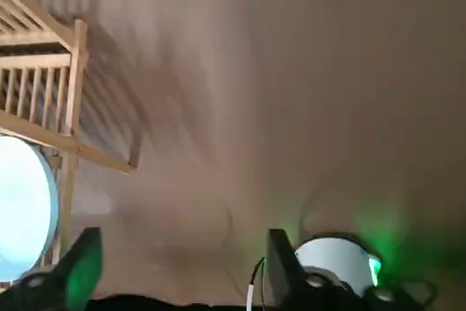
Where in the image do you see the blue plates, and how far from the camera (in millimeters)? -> 3,207, 488 millimeters
